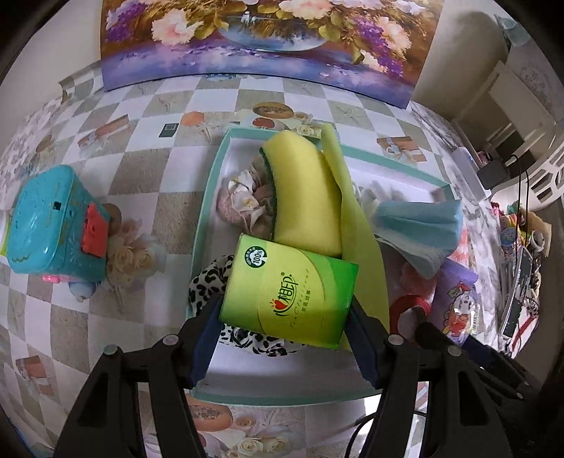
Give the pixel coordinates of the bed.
Not in view.
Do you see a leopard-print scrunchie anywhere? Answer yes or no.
Yes.
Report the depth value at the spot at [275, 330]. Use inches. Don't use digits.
Four inches.
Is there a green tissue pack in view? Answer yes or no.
Yes.
